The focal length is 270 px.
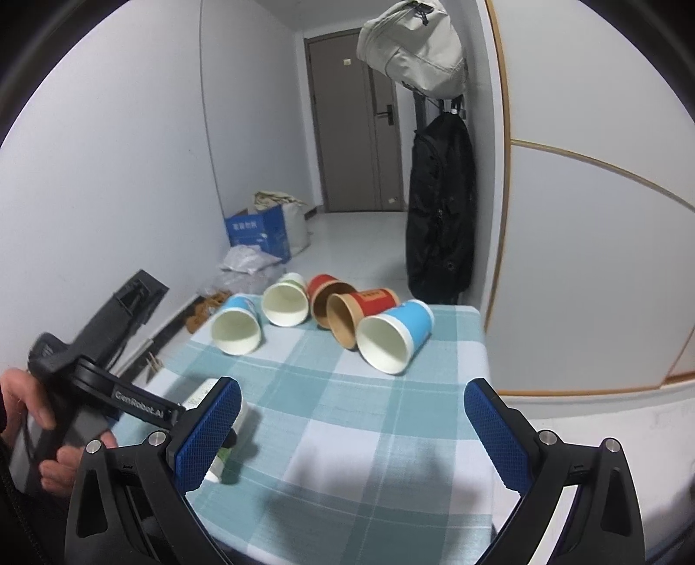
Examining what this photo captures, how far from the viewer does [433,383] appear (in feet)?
0.929

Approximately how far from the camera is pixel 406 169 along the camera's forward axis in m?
2.316

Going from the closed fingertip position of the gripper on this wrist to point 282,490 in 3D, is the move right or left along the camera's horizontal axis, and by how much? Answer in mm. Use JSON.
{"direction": "left", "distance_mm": 66}

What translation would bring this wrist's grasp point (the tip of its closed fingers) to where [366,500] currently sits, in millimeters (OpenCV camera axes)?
(8, 129, 50)

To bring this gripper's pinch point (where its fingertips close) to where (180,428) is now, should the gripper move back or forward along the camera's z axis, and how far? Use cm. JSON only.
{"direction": "back", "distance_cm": 6.2}

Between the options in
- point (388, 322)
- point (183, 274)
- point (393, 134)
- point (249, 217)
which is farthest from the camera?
point (393, 134)

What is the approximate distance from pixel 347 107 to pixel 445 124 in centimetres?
221.7

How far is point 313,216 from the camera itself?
2662 mm

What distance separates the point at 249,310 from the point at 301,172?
92.89 inches

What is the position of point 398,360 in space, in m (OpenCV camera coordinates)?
(0.050, 0.067, 0.298)

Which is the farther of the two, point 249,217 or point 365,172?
point 365,172

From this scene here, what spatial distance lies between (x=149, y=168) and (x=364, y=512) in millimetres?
1410

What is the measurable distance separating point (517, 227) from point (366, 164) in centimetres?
236.6

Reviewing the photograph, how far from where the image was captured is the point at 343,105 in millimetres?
2092

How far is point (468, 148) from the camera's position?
0.471 metres

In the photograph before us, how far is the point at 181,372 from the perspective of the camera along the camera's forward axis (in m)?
0.324

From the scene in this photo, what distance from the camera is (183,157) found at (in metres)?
1.027

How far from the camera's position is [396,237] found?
6.334 feet

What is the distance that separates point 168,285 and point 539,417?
1.576 metres

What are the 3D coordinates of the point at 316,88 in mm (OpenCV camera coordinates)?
(-388, -2129, 2027)

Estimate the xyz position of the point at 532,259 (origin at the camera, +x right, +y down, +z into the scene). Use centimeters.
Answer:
(30.6, -7.2, 38.5)

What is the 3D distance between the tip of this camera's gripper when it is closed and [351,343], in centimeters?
22.4

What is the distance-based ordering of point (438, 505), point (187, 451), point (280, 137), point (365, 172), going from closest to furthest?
point (187, 451), point (438, 505), point (280, 137), point (365, 172)

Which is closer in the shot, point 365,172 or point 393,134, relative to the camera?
point 393,134

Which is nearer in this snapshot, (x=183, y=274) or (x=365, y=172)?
(x=183, y=274)

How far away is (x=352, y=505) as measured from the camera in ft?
0.576

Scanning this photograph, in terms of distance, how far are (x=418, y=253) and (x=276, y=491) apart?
542 mm
